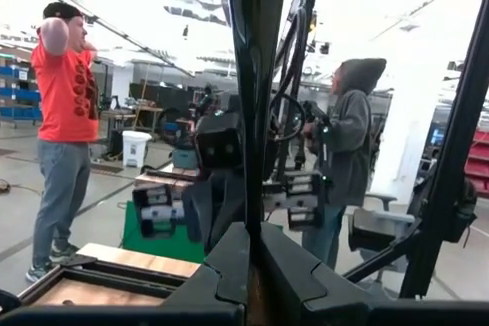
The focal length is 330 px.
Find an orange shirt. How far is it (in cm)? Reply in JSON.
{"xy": [65, 79], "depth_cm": 210.0}
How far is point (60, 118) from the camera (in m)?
2.139
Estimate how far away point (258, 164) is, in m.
0.098
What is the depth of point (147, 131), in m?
5.617
